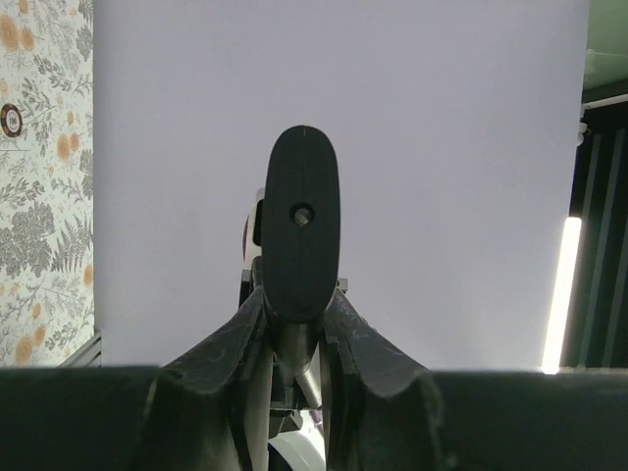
What is the distance between the camera and the remote @ x=302, y=235? Answer in a sentence. Answer: That's 86 mm.
what length is the remote @ x=302, y=235
Tell me briefly. Answer: 41 mm or so.
What's the remote @ x=302, y=235's width? Tell me briefly. Answer: Roughly 16 mm.
